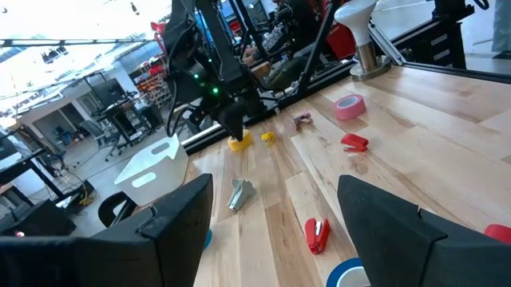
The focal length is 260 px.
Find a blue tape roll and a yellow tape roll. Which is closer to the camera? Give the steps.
Blue tape roll: pixel (343, 268), depth: about 22.8 cm
Yellow tape roll: pixel (236, 146), depth: about 63.8 cm
Depths: 22.8 < 63.8
Closer: blue tape roll
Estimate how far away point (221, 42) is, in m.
0.621
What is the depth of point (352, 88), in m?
0.640
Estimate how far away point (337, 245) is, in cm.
27.9
